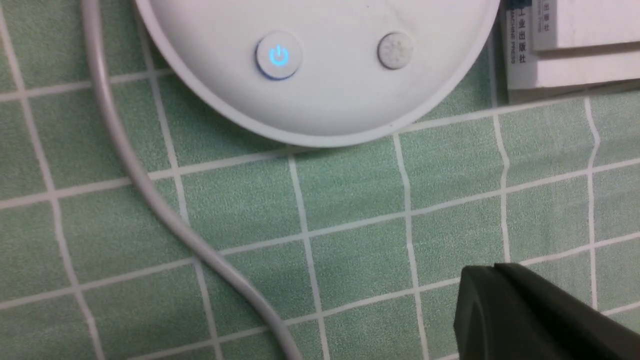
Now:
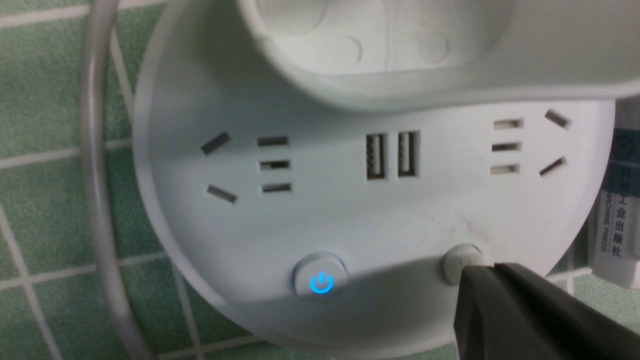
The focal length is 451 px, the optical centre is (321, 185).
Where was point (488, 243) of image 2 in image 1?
[413, 32]
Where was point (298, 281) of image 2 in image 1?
[260, 51]
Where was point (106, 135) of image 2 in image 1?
out of view
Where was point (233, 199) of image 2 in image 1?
out of view
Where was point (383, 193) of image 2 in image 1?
out of view
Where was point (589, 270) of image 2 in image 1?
[510, 107]
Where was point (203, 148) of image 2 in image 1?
out of view
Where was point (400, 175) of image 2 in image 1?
out of view
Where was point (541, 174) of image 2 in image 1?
out of view
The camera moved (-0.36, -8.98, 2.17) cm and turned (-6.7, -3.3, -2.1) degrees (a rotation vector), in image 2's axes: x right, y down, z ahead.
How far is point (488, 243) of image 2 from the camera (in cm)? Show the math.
Match in image 1: (413, 32)
Lens distortion: small
With the camera's turn undone = (413, 32) rotated by (6.7, 3.3, 2.1) degrees = (453, -28)
Disparity in y = -28 - 243 = -271 px
Pixels from centre = -28 - 185 = -213 px
Depth = (focal length * move down - pixels from centre * move ahead) / disparity = (451 * (-8.98) - (-213) * 2.17) / (-271) = (-4049.98 - (-462.21)) / (-271) = -3587.77 / (-271) = 13.2 cm
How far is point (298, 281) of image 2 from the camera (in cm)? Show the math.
Match in image 1: (260, 51)
Lens distortion: small
With the camera's turn undone = (260, 51) rotated by (6.7, 3.3, 2.1) degrees = (290, -10)
Disparity in y = -10 - 281 = -291 px
Pixels from centre = -10 - 185 = -195 px
Depth = (focal length * move down - pixels from centre * move ahead) / disparity = (451 * (-8.98) - (-195) * 2.17) / (-291) = (-4049.98 - (-423.15)) / (-291) = -3626.83 / (-291) = 12.5 cm
